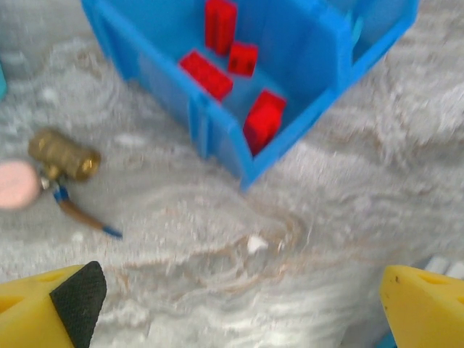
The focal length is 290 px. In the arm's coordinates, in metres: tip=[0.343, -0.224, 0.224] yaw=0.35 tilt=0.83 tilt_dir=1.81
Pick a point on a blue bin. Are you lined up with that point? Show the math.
Blue bin: pixel (167, 80)
Where the gripper would land, going straight down: (215, 284)
Error right in the picture ≈ -0.049 m
Error up in the picture ≈ 0.161 m
Picture right, in the arm's axes = (cos(yaw), sin(yaw)) = (cos(0.35), sin(0.35)) = (0.939, 0.343)
Picture up, in the arm's axes = (-sin(yaw), cos(yaw)) = (-0.343, 0.939)
Move = error right · picture right + error up · picture up = -0.049 · (0.939, 0.343) + 0.161 · (-0.343, 0.939) = (-0.101, 0.134) m
New position = tip + move = (0.343, -0.224) + (-0.101, 0.134) = (0.242, -0.090) m
Length of the move = √((-0.101)² + 0.134²) = 0.168 m
Lined up (within 0.02 m)? 0.168 ≥ 0.02, so no
